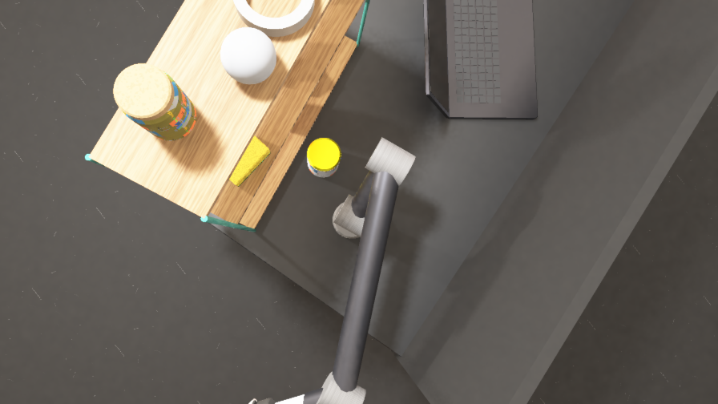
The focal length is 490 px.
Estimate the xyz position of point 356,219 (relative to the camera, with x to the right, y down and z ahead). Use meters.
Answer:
(-0.004, 0.035, 1.001)

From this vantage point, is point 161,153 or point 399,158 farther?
point 399,158

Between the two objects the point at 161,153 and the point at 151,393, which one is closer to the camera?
the point at 161,153

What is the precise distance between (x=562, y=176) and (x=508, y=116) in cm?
30.9

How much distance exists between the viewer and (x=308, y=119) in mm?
1172

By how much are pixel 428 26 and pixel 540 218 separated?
45.4 centimetres

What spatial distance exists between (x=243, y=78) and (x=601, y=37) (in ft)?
3.49

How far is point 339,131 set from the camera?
46.84 inches

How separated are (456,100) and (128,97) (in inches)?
33.83

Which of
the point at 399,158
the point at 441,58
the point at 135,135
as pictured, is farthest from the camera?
the point at 441,58

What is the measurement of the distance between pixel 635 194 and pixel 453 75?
2.083 feet

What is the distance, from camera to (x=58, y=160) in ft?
5.85

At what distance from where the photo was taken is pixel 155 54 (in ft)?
2.06

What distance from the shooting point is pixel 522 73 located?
123.4cm

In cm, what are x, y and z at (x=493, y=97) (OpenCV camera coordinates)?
(33.2, -25.8, 122.2)

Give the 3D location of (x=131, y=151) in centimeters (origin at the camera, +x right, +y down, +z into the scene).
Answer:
(-28.2, -6.2, 61.4)

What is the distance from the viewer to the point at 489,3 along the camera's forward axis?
1.24 m

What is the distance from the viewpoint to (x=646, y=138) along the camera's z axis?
752 millimetres

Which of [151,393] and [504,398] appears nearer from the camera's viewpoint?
[504,398]

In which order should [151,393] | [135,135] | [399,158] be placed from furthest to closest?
[151,393], [399,158], [135,135]

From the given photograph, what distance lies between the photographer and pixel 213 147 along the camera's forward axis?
0.62m

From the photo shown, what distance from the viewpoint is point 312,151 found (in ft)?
3.51

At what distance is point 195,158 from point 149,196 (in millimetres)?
1309
